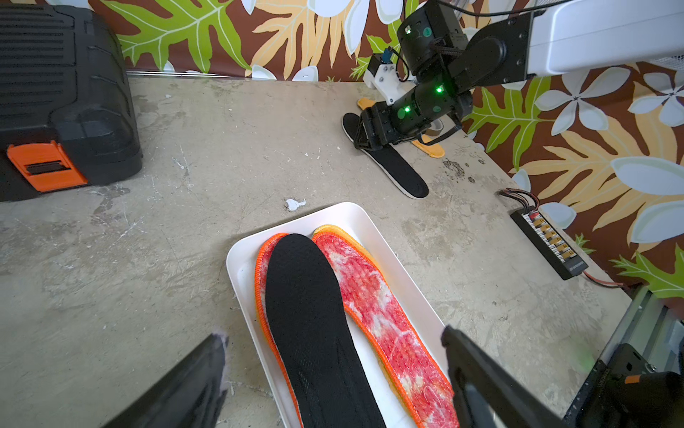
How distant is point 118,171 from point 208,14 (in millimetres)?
323

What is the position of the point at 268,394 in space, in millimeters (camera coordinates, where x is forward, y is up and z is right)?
(227, -163, -67)

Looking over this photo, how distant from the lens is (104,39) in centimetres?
32.3

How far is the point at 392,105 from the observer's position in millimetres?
401

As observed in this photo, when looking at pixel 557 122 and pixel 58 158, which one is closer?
pixel 58 158

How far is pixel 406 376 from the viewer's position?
0.822 ft

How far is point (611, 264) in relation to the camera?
1.712ft

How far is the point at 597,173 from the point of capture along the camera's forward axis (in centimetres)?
51.3

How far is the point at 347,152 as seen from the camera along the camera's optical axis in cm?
46.7

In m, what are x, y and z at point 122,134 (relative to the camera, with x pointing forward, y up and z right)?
(0.256, 0.075, -0.232)

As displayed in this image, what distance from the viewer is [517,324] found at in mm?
350

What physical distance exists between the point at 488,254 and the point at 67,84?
1.982ft

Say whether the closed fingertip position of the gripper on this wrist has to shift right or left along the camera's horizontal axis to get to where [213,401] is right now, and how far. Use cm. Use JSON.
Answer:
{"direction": "left", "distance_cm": 4.5}

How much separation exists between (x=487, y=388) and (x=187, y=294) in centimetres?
27.6

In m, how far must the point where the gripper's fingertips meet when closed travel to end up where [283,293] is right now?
0.170

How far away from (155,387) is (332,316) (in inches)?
7.78

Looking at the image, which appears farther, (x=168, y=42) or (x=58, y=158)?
(x=168, y=42)

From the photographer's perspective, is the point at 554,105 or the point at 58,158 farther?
the point at 554,105

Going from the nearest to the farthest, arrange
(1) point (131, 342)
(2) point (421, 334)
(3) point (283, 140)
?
(1) point (131, 342) < (2) point (421, 334) < (3) point (283, 140)

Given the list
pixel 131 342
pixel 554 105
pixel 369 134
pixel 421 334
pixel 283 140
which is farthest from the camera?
pixel 554 105

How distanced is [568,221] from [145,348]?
0.811 metres

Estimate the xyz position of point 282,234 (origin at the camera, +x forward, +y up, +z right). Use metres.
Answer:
(0.291, -0.027, -0.070)

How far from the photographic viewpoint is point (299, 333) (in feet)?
0.774

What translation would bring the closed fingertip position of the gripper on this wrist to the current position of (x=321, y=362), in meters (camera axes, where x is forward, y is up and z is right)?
(0.133, -0.085, -0.017)

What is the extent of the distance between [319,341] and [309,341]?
1.0 cm

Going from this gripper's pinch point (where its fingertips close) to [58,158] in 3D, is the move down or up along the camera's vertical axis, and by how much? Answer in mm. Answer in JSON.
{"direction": "up", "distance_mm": 98}

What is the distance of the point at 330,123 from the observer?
20.02 inches
